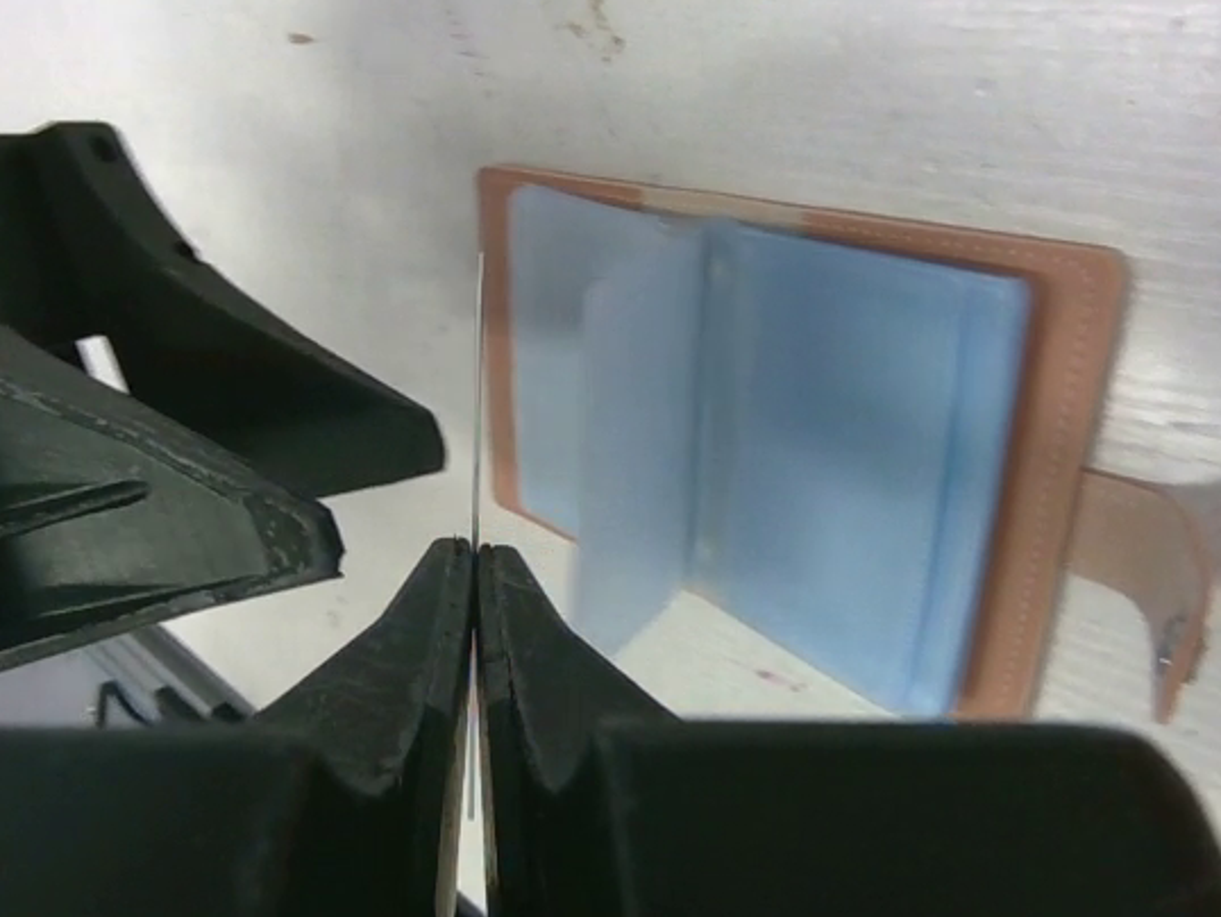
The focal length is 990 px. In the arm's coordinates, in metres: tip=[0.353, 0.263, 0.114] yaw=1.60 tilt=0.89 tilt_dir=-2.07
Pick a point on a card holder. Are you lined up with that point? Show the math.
Card holder: at (1131, 543)
Where the gripper would land if lowered straight down: (818, 380)
Gap right in the picture ≈ 0.063 m
Gap up in the picture ≈ -0.013 m
Picture right, in the arm's axes = (cos(yaw), sin(yaw)) = (cos(1.60), sin(1.60)) = (-0.029, 1.000)
Picture up, in the arm's axes = (-sin(yaw), cos(yaw)) = (-1.000, -0.029)
Move = gap right × picture right + gap up × picture up = 0.063 × (-0.029, 1.000) + (-0.013) × (-1.000, -0.029) = (0.011, 0.063) m
New position = tip + move = (0.353, 0.263) + (0.011, 0.063) = (0.364, 0.326) m
Length of the move = √(0.011² + 0.063²) = 0.064 m
Lined up (within 0.02 m)? 0.064 ≥ 0.02, so no
